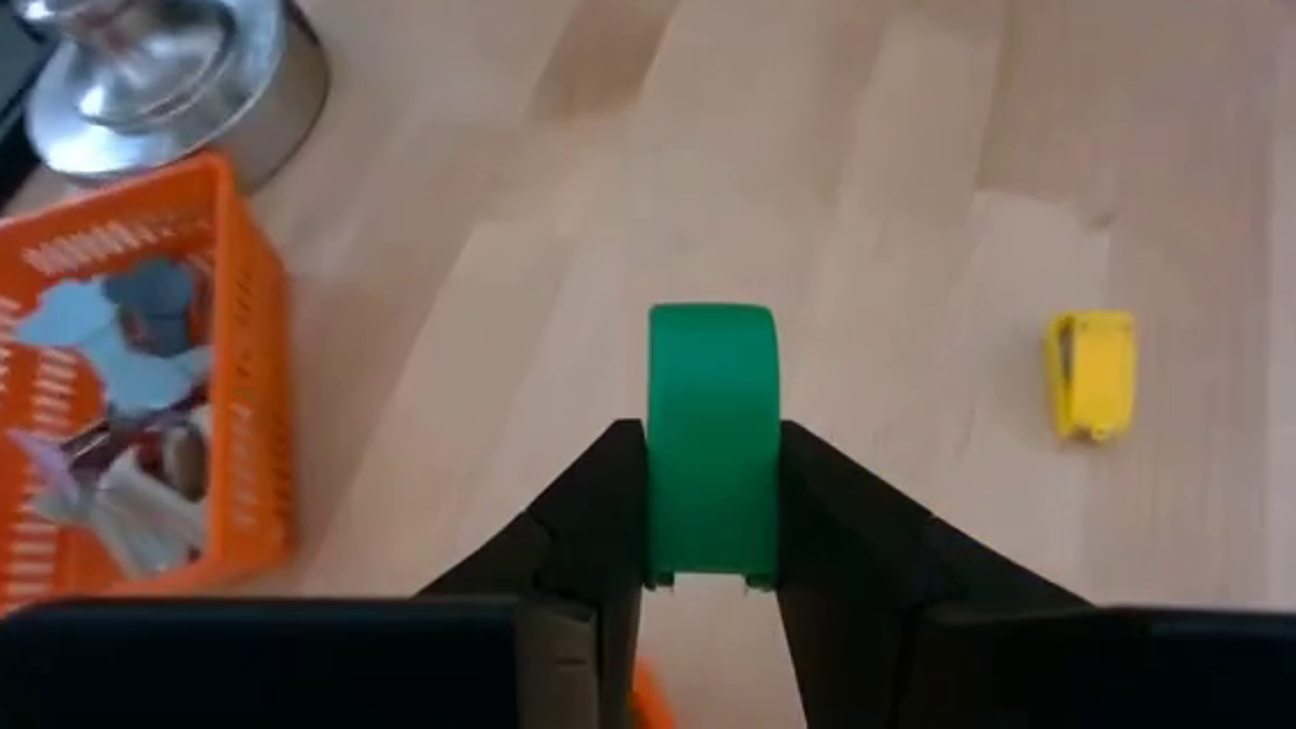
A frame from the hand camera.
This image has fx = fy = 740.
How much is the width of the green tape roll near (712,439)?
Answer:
It's about 0.017 meters across.
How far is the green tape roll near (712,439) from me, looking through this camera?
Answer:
Close to 0.096 meters.
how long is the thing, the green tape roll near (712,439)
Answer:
Maybe 0.035 meters.
